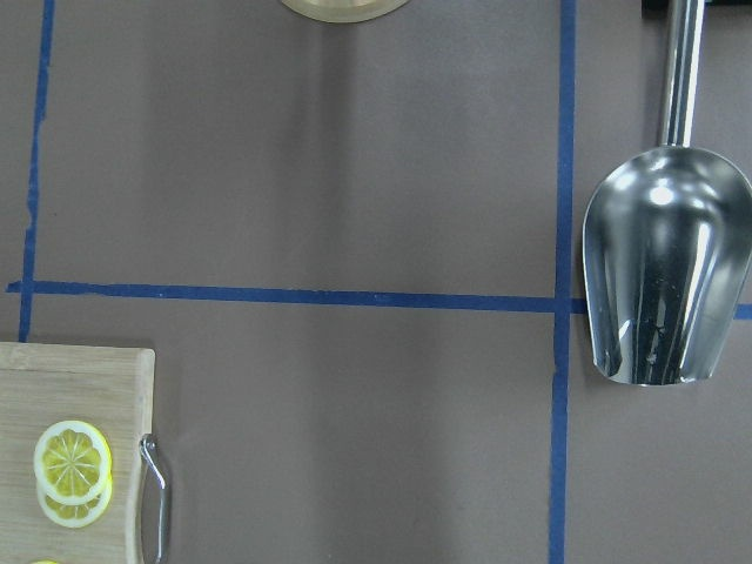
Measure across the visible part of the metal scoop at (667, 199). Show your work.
True size ≈ 20.7 cm
Opposite edges: (667, 55), (667, 383)
Size in pixels = 383 − 55 = 328 px
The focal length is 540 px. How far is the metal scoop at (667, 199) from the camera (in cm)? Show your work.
Depth = focal length × true size / size in pixels = 540 × 20.7 / 328 = 34.1 cm
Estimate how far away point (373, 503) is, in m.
0.380
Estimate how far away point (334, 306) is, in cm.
39.1
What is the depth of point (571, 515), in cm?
36.1
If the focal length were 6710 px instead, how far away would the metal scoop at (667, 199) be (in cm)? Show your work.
Depth = focal length × true size / size in pixels = 6710 × 20.7 / 328 = 423.5 cm
